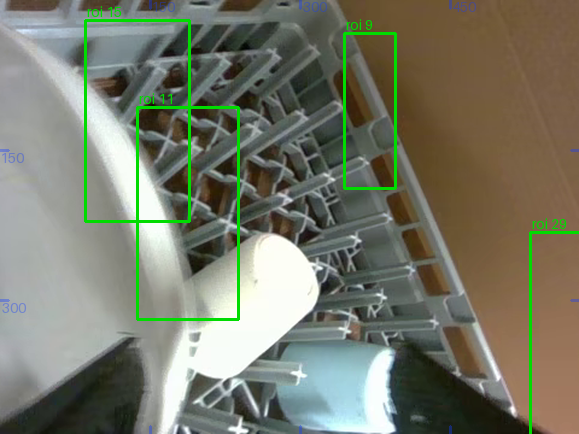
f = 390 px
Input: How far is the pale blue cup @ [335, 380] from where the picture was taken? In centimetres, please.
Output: 28.5 centimeters
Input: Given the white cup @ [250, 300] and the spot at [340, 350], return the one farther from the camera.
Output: the spot at [340, 350]
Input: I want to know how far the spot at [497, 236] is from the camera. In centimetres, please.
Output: 50.1 centimeters
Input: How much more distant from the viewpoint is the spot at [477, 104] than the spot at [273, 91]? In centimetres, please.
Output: 7.0 centimeters
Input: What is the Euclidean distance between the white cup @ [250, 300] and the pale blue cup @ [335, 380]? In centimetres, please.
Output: 9.7 centimeters
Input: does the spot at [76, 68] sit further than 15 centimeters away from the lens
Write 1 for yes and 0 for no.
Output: 1
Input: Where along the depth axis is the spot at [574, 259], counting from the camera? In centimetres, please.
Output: 46.0 centimeters
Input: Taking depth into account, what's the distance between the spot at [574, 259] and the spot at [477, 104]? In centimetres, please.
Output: 20.8 centimeters
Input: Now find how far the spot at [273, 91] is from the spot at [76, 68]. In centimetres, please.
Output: 18.4 centimeters
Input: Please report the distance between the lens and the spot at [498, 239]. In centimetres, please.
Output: 50.1 centimeters
